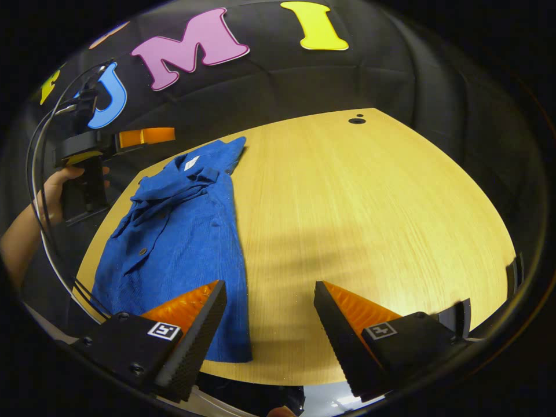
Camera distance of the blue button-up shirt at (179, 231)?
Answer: 11.8 in
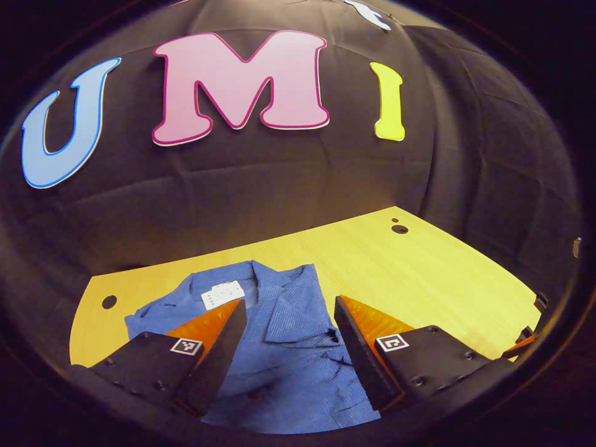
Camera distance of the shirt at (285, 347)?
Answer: 8.9 in
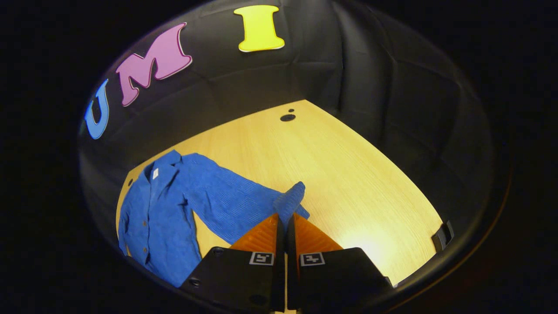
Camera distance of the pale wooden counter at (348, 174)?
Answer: 9.6 in
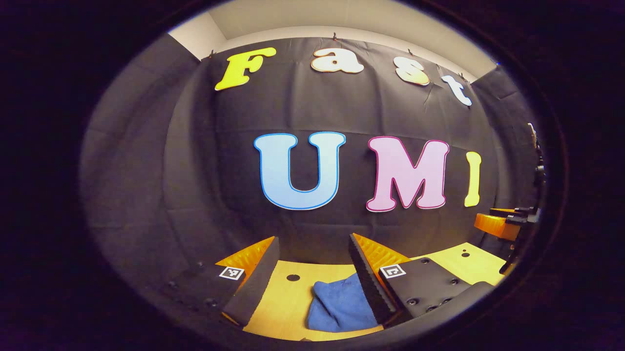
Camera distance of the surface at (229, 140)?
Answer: 22.6 in
